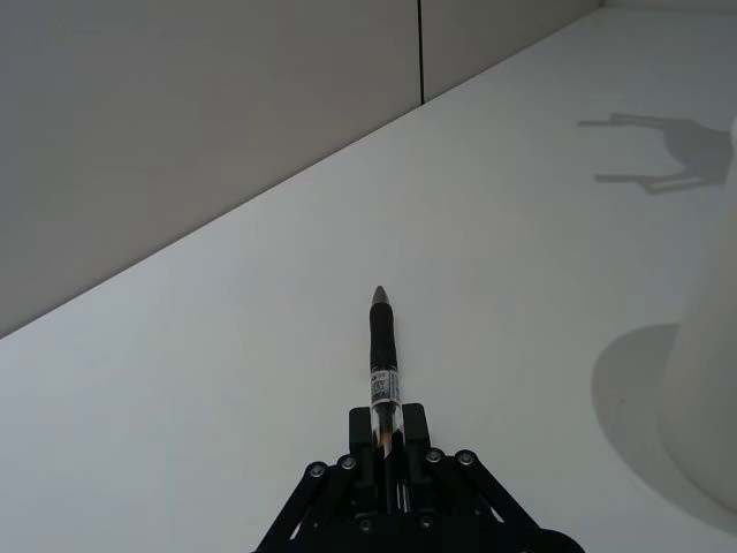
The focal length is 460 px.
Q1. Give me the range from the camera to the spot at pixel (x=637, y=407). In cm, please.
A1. Roughly 17.5 centimeters

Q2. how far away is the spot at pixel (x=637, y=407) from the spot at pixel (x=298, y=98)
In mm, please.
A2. Roughly 283 millimeters

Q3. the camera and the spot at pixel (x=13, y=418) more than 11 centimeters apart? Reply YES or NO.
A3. YES

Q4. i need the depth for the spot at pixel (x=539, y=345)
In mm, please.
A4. Roughly 203 millimeters

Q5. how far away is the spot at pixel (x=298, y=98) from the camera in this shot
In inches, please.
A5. Roughly 13.0 inches

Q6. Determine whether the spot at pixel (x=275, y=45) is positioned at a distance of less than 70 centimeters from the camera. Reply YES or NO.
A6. YES

